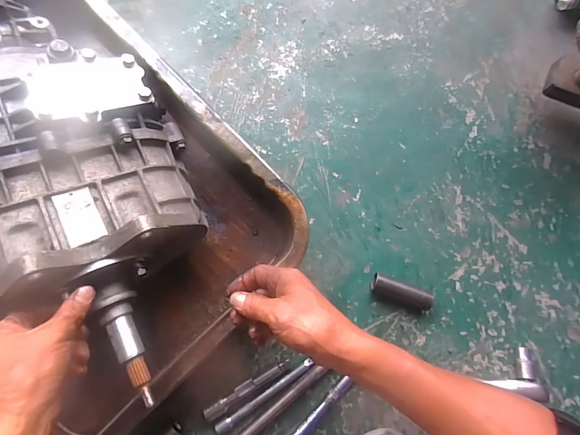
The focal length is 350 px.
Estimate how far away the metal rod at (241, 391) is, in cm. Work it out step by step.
Opposite edges: (204, 418), (289, 362)
Physical span ≈ 13.5 cm
Apparent span = √((289 − 204)² + (418 − 362)²) = 102 px
Distance from the camera = focal length × physical span / apparent span = 350 × 13.5 / 102 = 46.3 cm
